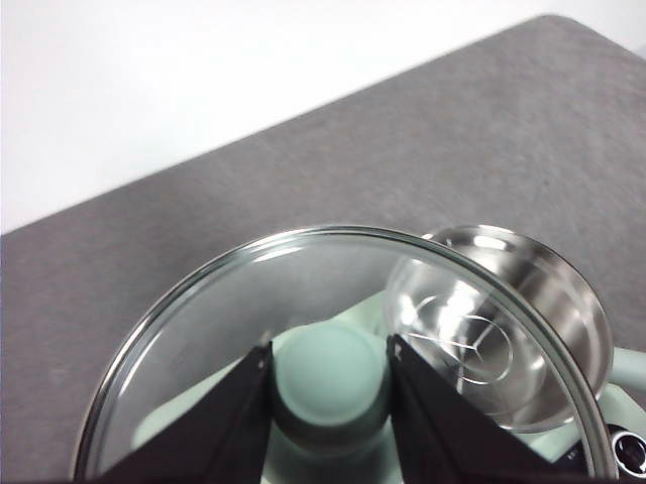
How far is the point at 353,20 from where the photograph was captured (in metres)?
0.609

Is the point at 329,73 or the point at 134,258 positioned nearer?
the point at 134,258

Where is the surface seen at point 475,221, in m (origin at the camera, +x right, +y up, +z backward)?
(0.176, 0.026, -0.558)

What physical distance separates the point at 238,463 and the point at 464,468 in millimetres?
43

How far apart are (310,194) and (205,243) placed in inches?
5.59

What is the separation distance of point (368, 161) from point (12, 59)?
0.396 meters

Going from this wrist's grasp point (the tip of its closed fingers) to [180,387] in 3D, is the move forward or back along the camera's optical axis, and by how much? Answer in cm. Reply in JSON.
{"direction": "forward", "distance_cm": 3.7}

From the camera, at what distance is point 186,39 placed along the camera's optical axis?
49.3 centimetres

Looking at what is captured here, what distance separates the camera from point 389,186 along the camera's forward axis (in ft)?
1.928

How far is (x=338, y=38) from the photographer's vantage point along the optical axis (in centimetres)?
61.5

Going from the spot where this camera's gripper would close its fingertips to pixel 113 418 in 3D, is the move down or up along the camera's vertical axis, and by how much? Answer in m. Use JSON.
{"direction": "down", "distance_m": 0.027}

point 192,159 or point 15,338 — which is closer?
point 15,338

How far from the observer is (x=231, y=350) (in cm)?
17.3

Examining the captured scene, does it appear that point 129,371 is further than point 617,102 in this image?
No

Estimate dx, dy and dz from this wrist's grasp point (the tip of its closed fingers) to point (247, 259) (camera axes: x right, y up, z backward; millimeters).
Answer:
(-34, 23, -57)

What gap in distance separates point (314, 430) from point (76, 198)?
547 mm

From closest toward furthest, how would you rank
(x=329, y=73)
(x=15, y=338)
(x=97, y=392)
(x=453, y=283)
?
(x=97, y=392), (x=453, y=283), (x=15, y=338), (x=329, y=73)

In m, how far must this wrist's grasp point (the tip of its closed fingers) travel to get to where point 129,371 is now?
0.076

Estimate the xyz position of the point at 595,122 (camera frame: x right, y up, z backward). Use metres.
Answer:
(0.387, 0.176, -0.674)

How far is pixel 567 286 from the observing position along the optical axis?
13.35 inches

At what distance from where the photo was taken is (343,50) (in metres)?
0.636

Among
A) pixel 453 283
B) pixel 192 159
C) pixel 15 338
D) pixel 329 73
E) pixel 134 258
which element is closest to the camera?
pixel 453 283

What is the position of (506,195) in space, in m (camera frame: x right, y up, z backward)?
(0.223, 0.060, -0.586)

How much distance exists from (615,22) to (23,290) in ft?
3.552

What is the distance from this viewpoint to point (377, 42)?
2.173ft

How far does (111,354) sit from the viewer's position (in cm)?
44.4

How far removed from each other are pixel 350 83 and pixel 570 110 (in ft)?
1.087
